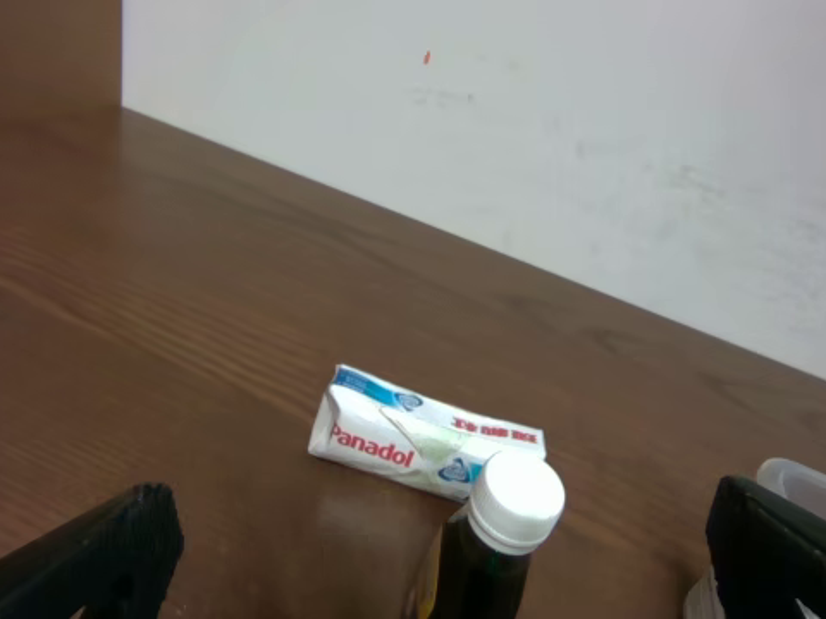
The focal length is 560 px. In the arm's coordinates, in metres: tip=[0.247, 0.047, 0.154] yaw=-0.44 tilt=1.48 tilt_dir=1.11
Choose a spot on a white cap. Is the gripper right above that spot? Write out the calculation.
White cap: at (517, 499)
Spot straight below the gripper: below the image
Error right in the image ≈ 0.048 m
Error up in the image ≈ 0.060 m
Image right, in the arm's axes = (cos(yaw), sin(yaw)) = (cos(-0.44), sin(-0.44)) = (0.905, -0.426)
Image up, in the arm's axes = (-sin(yaw), cos(yaw)) = (0.426, 0.905)
Move = error right × image right + error up × image up = 0.048 × (0.905, -0.426) + 0.060 × (0.426, 0.905) = (0.069, 0.034) m
Target = tip + move = (0.247, 0.047) + (0.069, 0.034) = (0.316, 0.081) m
Length of the move = √(0.069² + 0.034²) = 0.077 m
Lined up (within 0.02 m)? 0.077 ≥ 0.02, so no
